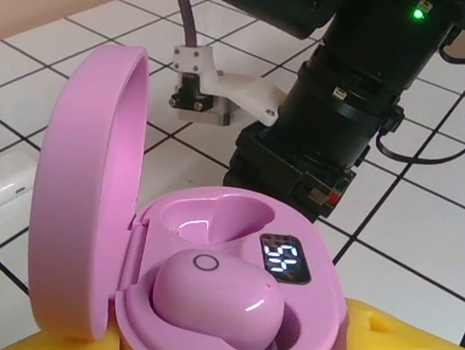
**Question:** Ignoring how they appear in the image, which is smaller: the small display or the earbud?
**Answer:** small display

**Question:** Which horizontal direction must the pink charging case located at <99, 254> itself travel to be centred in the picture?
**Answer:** right

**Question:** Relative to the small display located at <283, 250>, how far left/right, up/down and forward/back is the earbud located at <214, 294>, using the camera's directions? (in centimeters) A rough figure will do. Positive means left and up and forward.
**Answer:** (+1, +0, -2)

